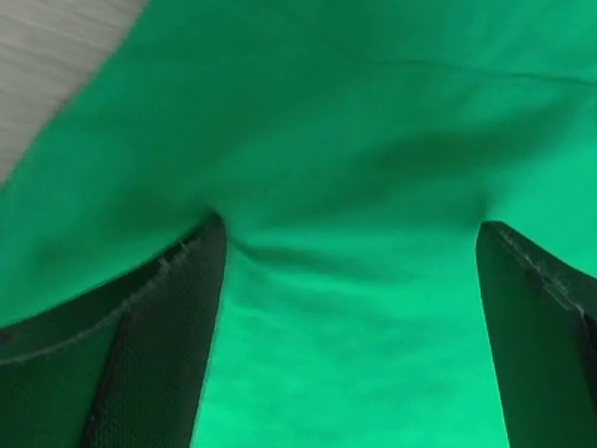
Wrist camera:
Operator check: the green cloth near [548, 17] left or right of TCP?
Right, I think.
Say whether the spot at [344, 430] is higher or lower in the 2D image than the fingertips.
The spot at [344, 430] is lower in the 2D image.
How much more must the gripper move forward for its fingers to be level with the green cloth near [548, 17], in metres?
Around 0.031 m to go.
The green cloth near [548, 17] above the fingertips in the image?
Yes.
